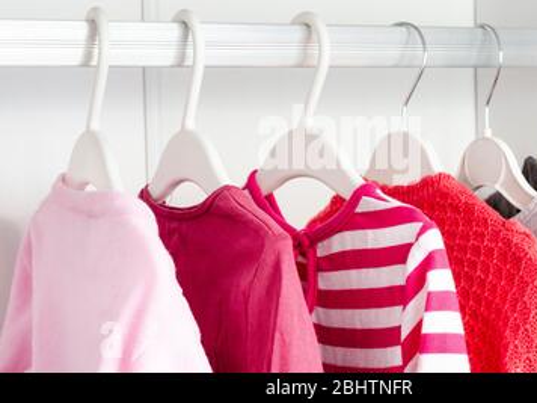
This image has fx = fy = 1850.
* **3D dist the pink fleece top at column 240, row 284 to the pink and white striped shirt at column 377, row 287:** 0.13 m
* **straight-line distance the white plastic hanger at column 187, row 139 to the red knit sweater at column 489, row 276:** 0.29 m
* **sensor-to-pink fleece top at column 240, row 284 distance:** 1.55 m
